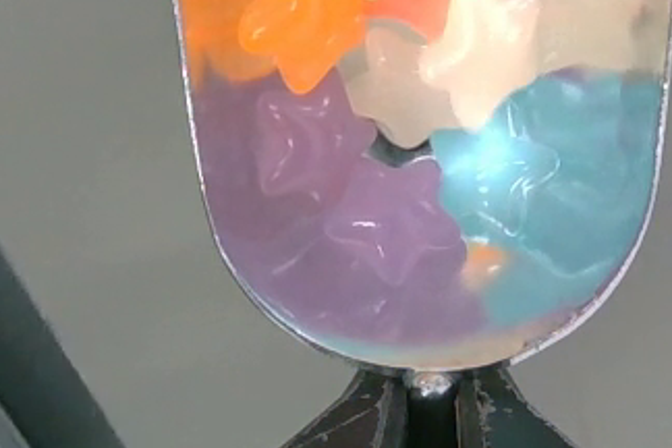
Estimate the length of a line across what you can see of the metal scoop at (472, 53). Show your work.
Physical size ≈ 6.4 cm
Edge pixels: (183, 53), (668, 53)
Size in pixels = 668 − 183 = 485 px
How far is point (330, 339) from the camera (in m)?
0.11
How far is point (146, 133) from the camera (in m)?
0.27
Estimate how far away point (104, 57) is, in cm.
25.4
